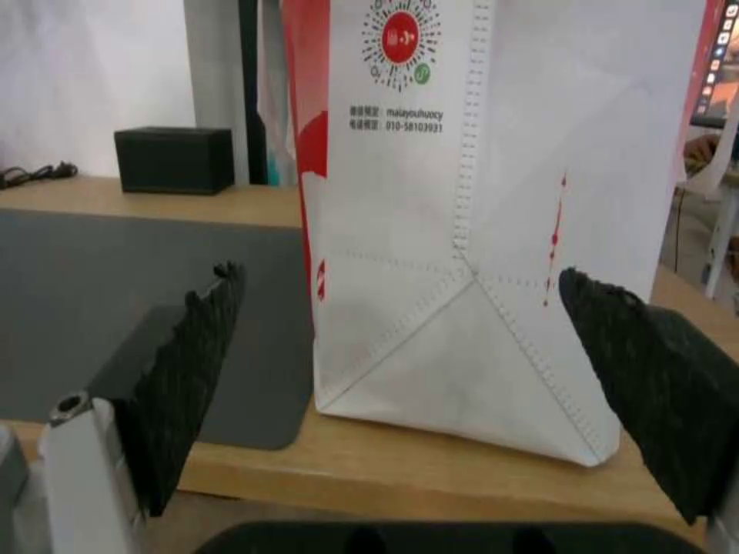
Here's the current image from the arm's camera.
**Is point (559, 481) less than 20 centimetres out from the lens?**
No.

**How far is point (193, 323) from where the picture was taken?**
In camera coordinates, point (193, 323) has a depth of 9.2 centimetres.

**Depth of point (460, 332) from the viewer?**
The camera depth at point (460, 332) is 23.1 centimetres.

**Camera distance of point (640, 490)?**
From the lens, point (640, 490) is about 23.7 centimetres away.

